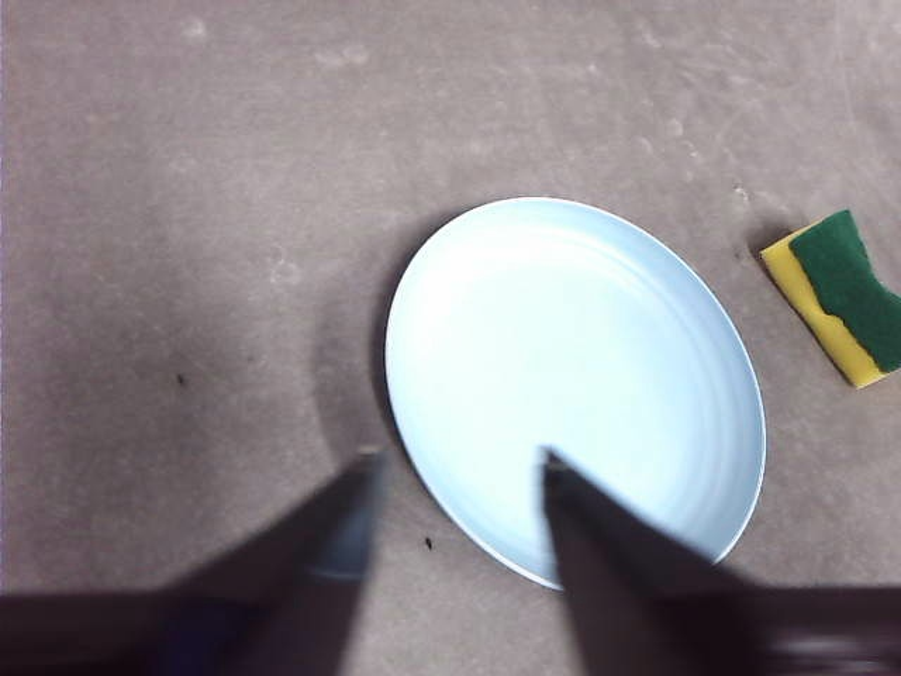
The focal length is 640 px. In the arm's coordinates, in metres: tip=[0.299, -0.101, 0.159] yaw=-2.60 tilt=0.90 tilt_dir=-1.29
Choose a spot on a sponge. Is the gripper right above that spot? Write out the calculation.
Sponge: pixel (821, 268)
Going straight down, the gripper lands at: (345, 579)
Error right in the image ≈ 0.274 m
Error up in the image ≈ 0.189 m
Image right, in the arm's axes = (cos(yaw), sin(yaw)) = (cos(-2.60), sin(-2.60)) = (-0.857, -0.516)
Image up, in the arm's axes = (-sin(yaw), cos(yaw)) = (0.516, -0.857)
Move = error right × image right + error up × image up = 0.274 × (-0.857, -0.516) + 0.189 × (0.516, -0.857) = (-0.137, -0.303) m
Goal = tip + move = (0.299, -0.101) + (-0.137, -0.303) = (0.162, -0.404) m
Distance to move = √((-0.137)² + (-0.303)²) = 0.333 m
Lined up (within 0.02 m)? 0.333 ≥ 0.02, so no
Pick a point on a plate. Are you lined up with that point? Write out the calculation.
Plate: pixel (549, 324)
Going straight down, the gripper lands at: (345, 579)
Error right in the image ≈ 0.097 m
Error up in the image ≈ 0.132 m
Image right, in the arm's axes = (cos(yaw), sin(yaw)) = (cos(-2.60), sin(-2.60)) = (-0.857, -0.516)
Image up, in the arm's axes = (-sin(yaw), cos(yaw)) = (0.516, -0.857)
Move = error right × image right + error up × image up = 0.097 × (-0.857, -0.516) + 0.132 × (0.516, -0.857) = (-0.015, -0.163) m
Goal = tip + move = (0.299, -0.101) + (-0.015, -0.163) = (0.284, -0.264) m
Distance to move = √((-0.015)² + (-0.163)²) = 0.164 m
Lined up (within 0.02 m)? 0.164 ≥ 0.02, so no
